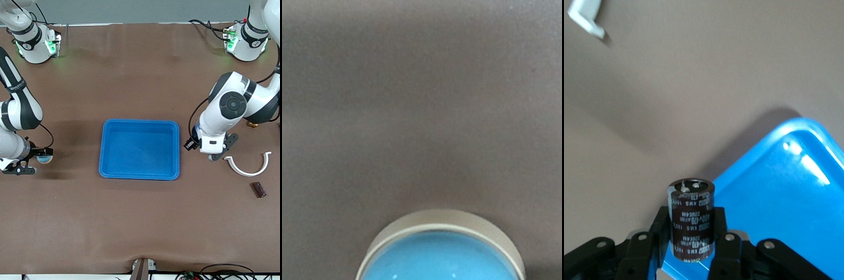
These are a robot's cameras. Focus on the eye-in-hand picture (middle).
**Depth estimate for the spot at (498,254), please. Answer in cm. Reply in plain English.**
The distance between the lens and the spot at (498,254) is 15.5 centimeters.

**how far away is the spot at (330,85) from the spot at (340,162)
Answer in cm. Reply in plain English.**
The real-world distance between the spot at (340,162) and the spot at (330,85) is approximately 2.7 centimeters.

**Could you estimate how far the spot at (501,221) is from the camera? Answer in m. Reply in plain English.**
In camera coordinates, the spot at (501,221) has a depth of 0.171 meters.

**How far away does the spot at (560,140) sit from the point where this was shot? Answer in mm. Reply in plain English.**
The estimated depth of the spot at (560,140) from the camera is 160 millimeters.

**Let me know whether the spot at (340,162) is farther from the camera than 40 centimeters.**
Nope

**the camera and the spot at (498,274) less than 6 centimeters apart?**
Nope

